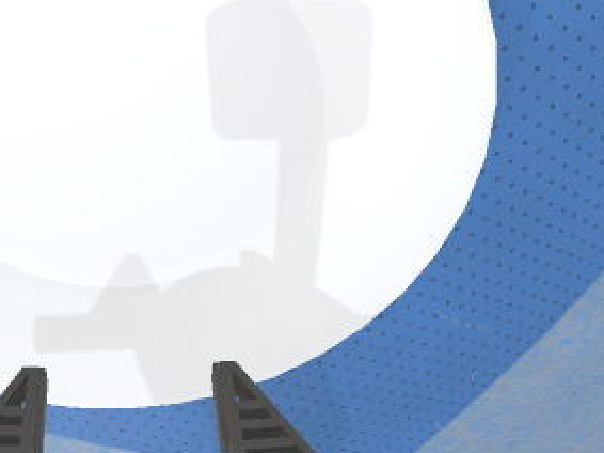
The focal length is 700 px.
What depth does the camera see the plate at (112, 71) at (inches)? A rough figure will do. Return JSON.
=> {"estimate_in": 7}
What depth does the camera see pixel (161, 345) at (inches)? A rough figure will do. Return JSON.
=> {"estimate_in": 10}
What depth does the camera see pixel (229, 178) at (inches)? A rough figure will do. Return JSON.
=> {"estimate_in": 9}
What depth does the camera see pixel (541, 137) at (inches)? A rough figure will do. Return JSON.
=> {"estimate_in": 10}
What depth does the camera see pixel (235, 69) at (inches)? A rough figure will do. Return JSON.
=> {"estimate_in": 8}
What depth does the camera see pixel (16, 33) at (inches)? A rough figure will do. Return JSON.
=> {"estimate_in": 7}
